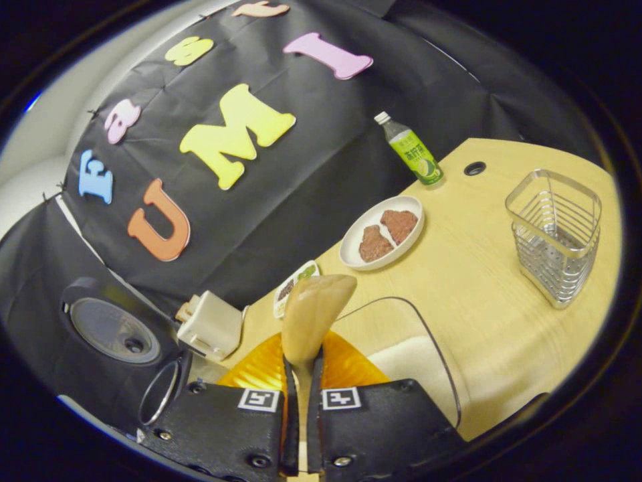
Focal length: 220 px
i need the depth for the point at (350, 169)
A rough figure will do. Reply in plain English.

615 mm or so.

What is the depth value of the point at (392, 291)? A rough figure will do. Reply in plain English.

Close to 316 mm.

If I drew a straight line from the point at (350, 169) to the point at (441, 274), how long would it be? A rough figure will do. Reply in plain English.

The distance is about 463 mm.

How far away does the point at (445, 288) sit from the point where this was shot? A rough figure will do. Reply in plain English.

The camera is 245 mm from the point at (445, 288).

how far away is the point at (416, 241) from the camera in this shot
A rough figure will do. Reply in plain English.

Maybe 365 mm.

